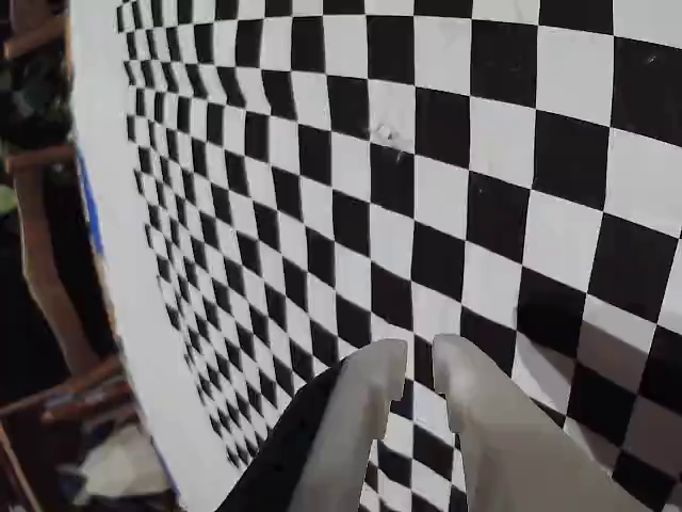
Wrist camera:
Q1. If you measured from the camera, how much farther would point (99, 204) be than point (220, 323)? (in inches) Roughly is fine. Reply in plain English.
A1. 7 inches, approximately.

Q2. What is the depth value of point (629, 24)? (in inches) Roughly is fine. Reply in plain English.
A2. It's about 4 inches away.

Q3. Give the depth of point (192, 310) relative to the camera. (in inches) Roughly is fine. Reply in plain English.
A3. The camera is 14 inches from point (192, 310).

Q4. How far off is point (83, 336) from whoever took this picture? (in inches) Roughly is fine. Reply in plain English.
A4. Roughly 29 inches from the viewpoint.

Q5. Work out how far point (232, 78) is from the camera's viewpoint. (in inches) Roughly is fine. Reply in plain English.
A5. Depth: 9 inches.

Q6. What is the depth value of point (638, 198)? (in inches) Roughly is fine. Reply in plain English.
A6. I'd estimate 5 inches.

